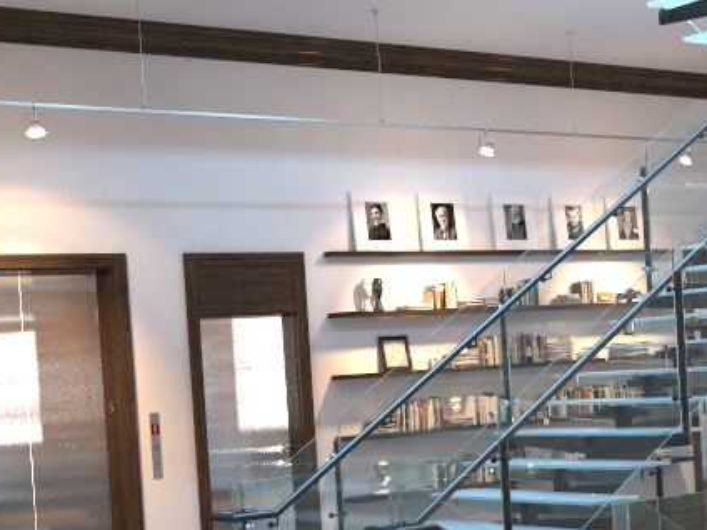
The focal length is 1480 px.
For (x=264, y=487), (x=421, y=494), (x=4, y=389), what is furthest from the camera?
(x=4, y=389)

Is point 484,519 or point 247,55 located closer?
point 484,519

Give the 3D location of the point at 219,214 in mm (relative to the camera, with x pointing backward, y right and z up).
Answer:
(-11587, -1046, 388)

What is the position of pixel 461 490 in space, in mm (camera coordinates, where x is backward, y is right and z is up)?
(-7785, 571, -1199)

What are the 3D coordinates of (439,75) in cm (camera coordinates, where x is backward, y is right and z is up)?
(-1303, 74, 162)

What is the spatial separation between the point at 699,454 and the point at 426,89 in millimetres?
3955

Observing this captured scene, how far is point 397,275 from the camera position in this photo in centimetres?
1257

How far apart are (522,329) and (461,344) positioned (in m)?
0.64

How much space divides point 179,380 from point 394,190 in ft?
8.68

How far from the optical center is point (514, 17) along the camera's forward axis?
11.9 metres

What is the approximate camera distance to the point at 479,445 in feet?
25.9

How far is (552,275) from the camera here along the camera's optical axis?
34.0 feet

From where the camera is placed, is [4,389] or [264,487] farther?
[4,389]

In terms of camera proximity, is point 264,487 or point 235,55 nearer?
point 264,487

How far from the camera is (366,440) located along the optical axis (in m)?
9.29

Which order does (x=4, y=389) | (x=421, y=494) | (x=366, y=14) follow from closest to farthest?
(x=421, y=494)
(x=4, y=389)
(x=366, y=14)

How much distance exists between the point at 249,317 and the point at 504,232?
2.66 m

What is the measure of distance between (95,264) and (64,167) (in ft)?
2.40

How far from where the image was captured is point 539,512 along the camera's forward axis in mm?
8102

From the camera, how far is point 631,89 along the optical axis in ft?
47.3

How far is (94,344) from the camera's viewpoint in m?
11.1

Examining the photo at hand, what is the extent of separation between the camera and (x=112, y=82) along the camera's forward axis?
1115cm

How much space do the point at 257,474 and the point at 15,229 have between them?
9.22 feet
